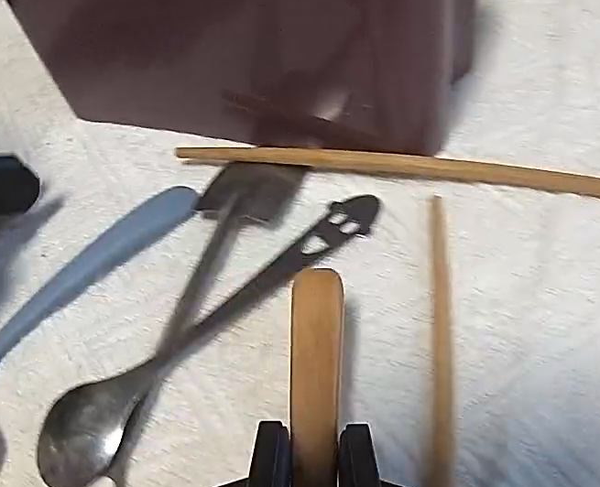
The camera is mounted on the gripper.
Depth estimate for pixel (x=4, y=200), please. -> 18.8 centimetres from the camera.
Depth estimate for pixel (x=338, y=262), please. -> 17.1 centimetres from the camera.
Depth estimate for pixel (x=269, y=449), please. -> 10.4 centimetres from the camera.
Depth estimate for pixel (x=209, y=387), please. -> 15.4 centimetres from the camera.
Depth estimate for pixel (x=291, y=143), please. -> 20.2 centimetres from the camera.
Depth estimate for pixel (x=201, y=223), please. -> 19.2 centimetres from the camera.
